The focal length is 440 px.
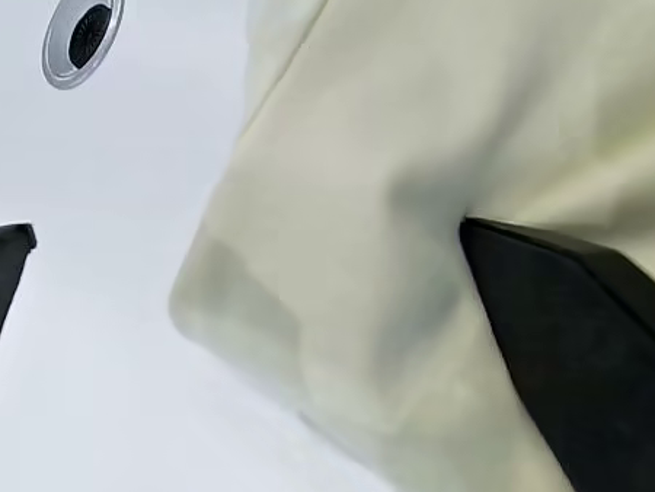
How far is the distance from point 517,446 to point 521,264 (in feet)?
0.12

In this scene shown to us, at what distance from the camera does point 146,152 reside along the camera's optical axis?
19.9 centimetres

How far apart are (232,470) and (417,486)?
0.201 ft

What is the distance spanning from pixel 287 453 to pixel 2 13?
1.326 ft

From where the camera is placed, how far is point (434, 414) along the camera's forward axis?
0.10 meters

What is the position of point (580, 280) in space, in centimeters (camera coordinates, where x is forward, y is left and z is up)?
(6.9, -3.6, -0.5)

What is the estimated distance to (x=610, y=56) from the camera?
9.5cm

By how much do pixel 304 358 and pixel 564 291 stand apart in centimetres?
6.5

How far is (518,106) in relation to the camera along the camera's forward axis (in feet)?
0.32

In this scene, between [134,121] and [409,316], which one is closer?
[409,316]

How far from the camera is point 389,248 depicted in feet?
0.30

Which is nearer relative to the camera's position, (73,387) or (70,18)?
(73,387)

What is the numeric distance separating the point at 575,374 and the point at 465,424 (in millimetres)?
27

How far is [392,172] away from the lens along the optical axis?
10.0cm

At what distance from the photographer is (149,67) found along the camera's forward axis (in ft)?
0.69

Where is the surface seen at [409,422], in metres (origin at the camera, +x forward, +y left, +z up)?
(0.102, -0.018, -0.039)

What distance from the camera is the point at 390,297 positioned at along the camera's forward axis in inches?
3.63

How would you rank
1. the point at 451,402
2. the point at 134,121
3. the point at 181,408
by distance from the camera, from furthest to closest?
the point at 134,121 > the point at 181,408 > the point at 451,402

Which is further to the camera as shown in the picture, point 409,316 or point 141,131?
point 141,131

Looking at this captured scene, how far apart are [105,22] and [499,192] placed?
0.25m

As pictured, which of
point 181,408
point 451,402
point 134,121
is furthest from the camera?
point 134,121

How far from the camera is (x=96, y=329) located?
0.635ft

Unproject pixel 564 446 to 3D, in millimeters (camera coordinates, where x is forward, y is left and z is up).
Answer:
(76, -37, -31)
